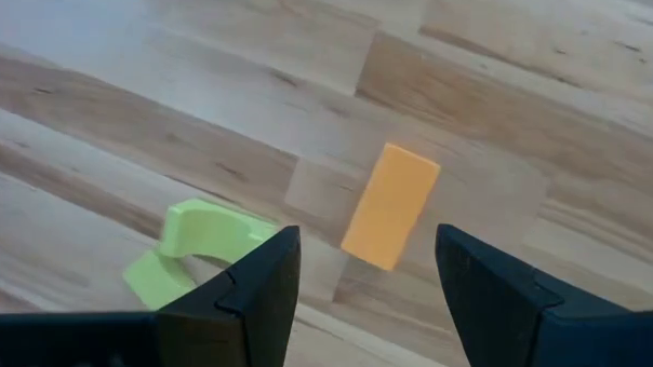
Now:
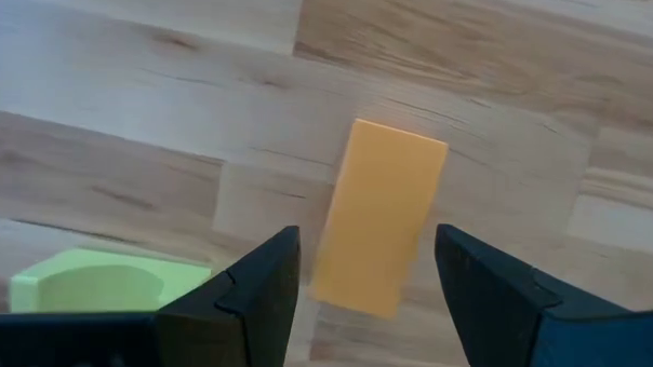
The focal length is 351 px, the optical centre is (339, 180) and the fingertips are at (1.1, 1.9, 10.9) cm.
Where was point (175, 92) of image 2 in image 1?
[278, 110]
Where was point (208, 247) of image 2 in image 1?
[278, 212]
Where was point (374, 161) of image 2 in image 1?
[394, 170]
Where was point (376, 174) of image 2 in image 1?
[394, 178]
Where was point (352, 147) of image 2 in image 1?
[381, 160]
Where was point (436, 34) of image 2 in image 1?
[450, 95]
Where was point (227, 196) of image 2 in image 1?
[297, 181]
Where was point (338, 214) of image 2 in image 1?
[366, 203]
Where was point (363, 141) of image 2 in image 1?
[389, 157]
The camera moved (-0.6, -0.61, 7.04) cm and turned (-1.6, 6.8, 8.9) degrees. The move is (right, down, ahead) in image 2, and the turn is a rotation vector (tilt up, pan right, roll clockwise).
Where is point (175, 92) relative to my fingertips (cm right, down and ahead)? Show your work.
In image 1: (278, 110)
Lens distortion: small
Corrected for the turn = (278, 110) rotated by (1.6, -6.8, -8.9) degrees = (222, 111)
Parallax in x = 222 - 175 = 47 px
Pixels from centre = 222 - 339 = -117 px
Depth = (focal length * move right - pixels from centre * move ahead) / parallax = (351 * (-0.6) - (-117) * 7.04) / 47 = (-210.6 - (-823.68)) / 47 = 613.08 / 47 = 13.0 cm
Right of the camera = (x - centre x) * depth / focal length = (175 - 339) * 13.0 / 351 = -6.1 cm
Down from the camera = (y - centre y) * depth / focal length = (92 - 180) * 13.0 / 351 = -3.3 cm
From the fingertips = (right, down, depth) - fingertips = (-6.1, -3.3, 13.0) - (1.1, 1.9, 10.9) = (-7.2, -5.2, 2.1) cm
Between the fingers? no
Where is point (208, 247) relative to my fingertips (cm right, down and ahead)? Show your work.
In image 1: (278, 212)
Lens distortion: small
Corrected for the turn = (278, 212) rotated by (1.6, -6.8, -8.9) degrees = (239, 215)
Parallax in y = 215 - 247 = -32 px
Pixels from centre = 215 - 180 = 35 px
Depth = (focal length * move down - pixels from centre * move ahead) / parallax = (351 * (-0.61) - 35 * 7.04) / (-32) = (-214.11 - 246.4) / (-32) = -460.51 / (-32) = 14.4 cm
Right of the camera = (x - centre x) * depth / focal length = (208 - 339) * 14.4 / 351 = -5.4 cm
Down from the camera = (y - centre y) * depth / focal length = (247 - 180) * 14.4 / 351 = 2.7 cm
From the fingertips = (right, down, depth) - fingertips = (-5.4, 2.7, 14.4) - (1.1, 1.9, 10.9) = (-6.5, 0.8, 3.5) cm
Between the fingers? no
